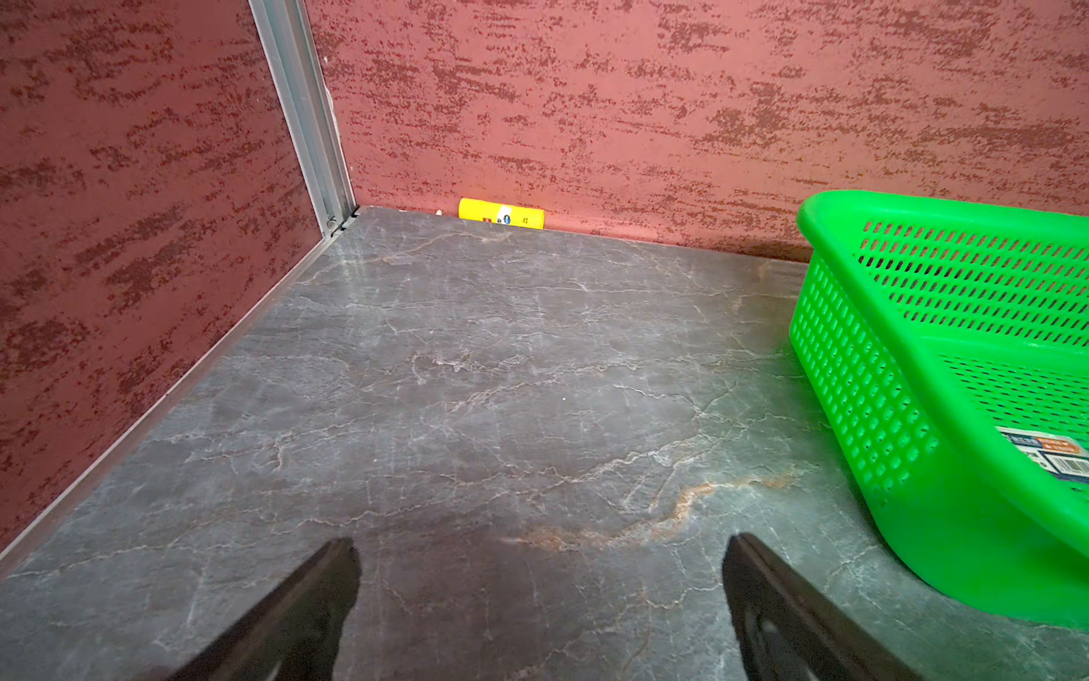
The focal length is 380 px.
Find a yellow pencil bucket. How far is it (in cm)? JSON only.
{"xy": [482, 211], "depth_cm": 43.2}
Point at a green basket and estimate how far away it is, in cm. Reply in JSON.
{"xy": [939, 327], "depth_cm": 31.1}
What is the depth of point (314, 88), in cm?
37.5
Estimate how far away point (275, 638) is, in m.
0.068
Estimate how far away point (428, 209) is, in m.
0.462
